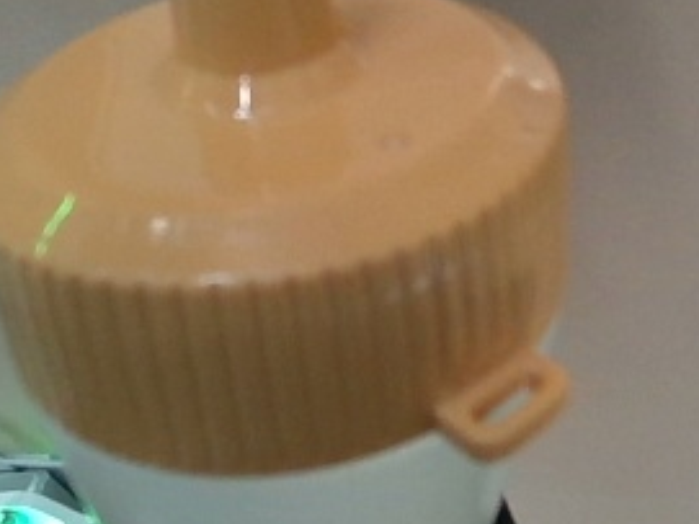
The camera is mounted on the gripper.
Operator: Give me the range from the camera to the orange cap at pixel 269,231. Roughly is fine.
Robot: Approximately 7 centimetres.
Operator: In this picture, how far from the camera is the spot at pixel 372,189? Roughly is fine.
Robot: The spot at pixel 372,189 sits about 7 centimetres away.
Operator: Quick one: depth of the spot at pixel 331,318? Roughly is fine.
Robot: That's 7 centimetres.
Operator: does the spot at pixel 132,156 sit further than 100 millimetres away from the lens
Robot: No
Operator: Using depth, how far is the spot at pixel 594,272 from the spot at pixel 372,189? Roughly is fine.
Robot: Straight line: 29 centimetres.
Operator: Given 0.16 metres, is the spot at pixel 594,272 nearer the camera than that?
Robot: No
